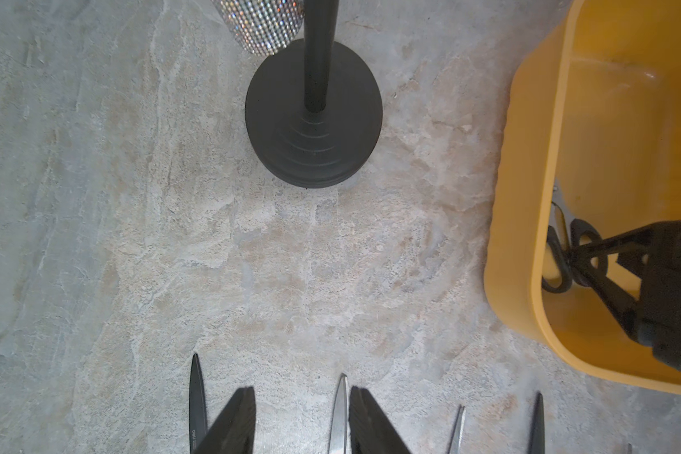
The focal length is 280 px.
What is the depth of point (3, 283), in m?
0.217
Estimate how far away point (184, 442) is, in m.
0.215
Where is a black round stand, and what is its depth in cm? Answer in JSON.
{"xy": [313, 110], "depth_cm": 20.4}
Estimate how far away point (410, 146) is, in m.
0.226
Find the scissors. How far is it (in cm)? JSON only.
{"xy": [579, 228], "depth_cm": 21.8}
